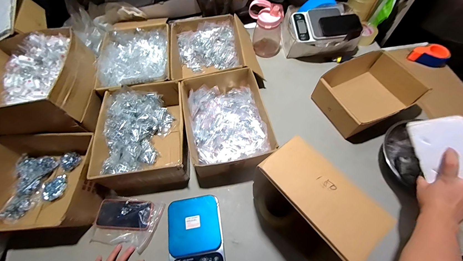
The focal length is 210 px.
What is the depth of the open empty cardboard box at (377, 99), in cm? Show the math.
Edge pixels: (323, 113), (407, 70)
Physical span ≈ 33.5 cm
Span in the image = √((407 - 323)² + (113 - 70)²) = 94 px
Depth = focal length × physical span / span in the image = 210 × 33.5 / 94 = 74.8 cm
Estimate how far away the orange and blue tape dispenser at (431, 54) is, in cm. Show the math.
Edge pixels: (414, 48), (448, 60)
Physical span ≈ 16.2 cm
Span in the image = √((448 - 414)² + (60 - 48)²) = 36 px
Depth = focal length × physical span / span in the image = 210 × 16.2 / 36 = 94.5 cm
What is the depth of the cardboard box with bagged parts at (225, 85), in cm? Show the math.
Edge pixels: (218, 72), (241, 182)
Physical span ≈ 36.7 cm
Span in the image = √((241 - 218)² + (182 - 72)²) = 112 px
Depth = focal length × physical span / span in the image = 210 × 36.7 / 112 = 68.8 cm
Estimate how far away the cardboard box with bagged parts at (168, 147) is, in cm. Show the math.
Edge pixels: (138, 85), (138, 194)
Physical span ≈ 35.7 cm
Span in the image = 194 - 85 = 109 px
Depth = focal length × physical span / span in the image = 210 × 35.7 / 109 = 68.8 cm
